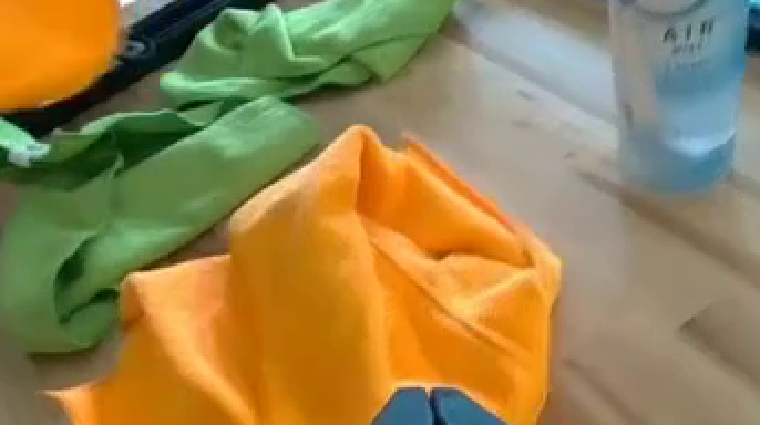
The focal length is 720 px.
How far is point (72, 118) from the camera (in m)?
0.650
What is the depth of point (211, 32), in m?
0.634
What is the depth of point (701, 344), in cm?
32.2
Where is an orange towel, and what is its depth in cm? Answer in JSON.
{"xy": [382, 286], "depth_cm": 34.3}
